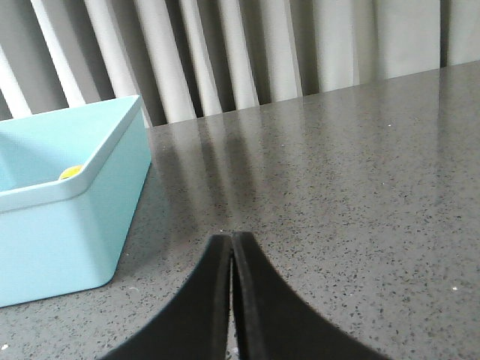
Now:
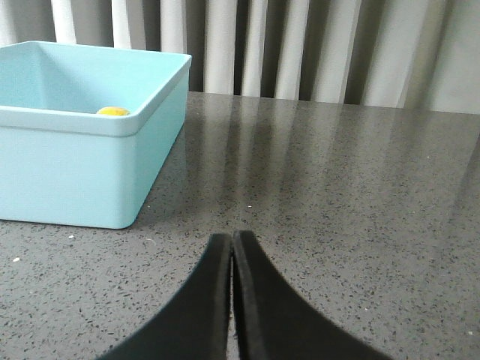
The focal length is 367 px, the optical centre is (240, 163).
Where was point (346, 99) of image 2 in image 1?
[304, 91]
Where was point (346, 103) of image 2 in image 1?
[305, 95]
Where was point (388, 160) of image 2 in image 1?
[352, 140]
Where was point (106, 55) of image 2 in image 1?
[58, 118]
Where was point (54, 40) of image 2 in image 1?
[11, 116]
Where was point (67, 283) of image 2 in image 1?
[56, 356]
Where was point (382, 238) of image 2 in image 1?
[356, 219]
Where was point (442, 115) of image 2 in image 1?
[397, 81]
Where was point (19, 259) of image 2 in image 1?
[8, 345]
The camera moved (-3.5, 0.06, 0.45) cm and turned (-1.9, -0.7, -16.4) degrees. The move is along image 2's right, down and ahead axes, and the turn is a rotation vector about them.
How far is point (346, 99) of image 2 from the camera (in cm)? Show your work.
Same point in image 1: (304, 91)
Lens distortion: small
Without the rotation = (304, 91) rotated by (1.9, 0.7, 16.4) degrees = (329, 100)
Disparity in x = 329 − 346 = -17 px
Pixels from centre = 329 − 240 = 89 px
Depth = (focal length × move right − pixels from centre × move ahead) ÷ disparity = (367 × (-3.5) − 89 × 0.45) ÷ (-17) = (-1284.5 − 40.05) ÷ (-17) = -1324.55 ÷ (-17) = 77.9 cm
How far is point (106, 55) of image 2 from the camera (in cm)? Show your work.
Same point in image 1: (58, 118)
Lens distortion: small
Without the rotation = (58, 118) rotated by (1.9, 0.7, 16.4) degrees = (84, 57)
Disparity in x = 84 − 106 = -22 px
Pixels from centre = 84 − 240 = -156 px
Depth = (focal length × move right − pixels from centre × move ahead) ÷ disparity = (367 × (-3.5) − (-156) × 0.45) ÷ (-22) = (-1284.5 − (-70.2)) ÷ (-22) = -1214.3 ÷ (-22) = 55.2 cm
